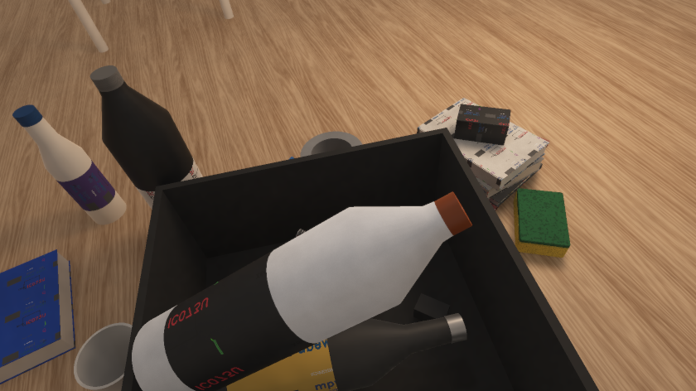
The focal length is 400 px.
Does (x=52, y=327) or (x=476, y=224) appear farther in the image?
(x=52, y=327)

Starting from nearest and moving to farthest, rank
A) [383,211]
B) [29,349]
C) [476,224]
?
[383,211], [476,224], [29,349]

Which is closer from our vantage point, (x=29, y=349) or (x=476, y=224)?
(x=476, y=224)

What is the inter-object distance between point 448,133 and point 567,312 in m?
0.289

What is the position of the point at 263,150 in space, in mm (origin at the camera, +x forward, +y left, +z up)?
(814, 171, 92)

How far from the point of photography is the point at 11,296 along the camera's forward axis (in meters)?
0.593

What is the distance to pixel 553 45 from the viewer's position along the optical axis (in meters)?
0.971

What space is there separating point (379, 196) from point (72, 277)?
20.42 inches

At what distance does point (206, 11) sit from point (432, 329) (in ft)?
4.097

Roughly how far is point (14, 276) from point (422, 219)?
0.668 meters

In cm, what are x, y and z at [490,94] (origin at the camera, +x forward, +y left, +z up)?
(86.6, -30.7, 21.6)

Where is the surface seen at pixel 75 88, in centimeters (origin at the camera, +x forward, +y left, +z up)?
(104.5, 71.7, 28.2)

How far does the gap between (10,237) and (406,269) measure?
2.569 ft

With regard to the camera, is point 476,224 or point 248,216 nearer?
point 476,224

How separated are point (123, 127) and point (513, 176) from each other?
559mm

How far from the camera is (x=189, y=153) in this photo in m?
0.566

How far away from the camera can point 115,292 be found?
2.043ft

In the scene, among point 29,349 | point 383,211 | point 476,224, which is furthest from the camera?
point 29,349

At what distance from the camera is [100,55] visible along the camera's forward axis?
3.790ft

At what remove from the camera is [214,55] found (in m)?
1.090

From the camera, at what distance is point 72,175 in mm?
629

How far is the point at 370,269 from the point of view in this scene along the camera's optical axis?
0.287 m

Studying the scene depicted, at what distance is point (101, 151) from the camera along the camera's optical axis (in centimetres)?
86.1
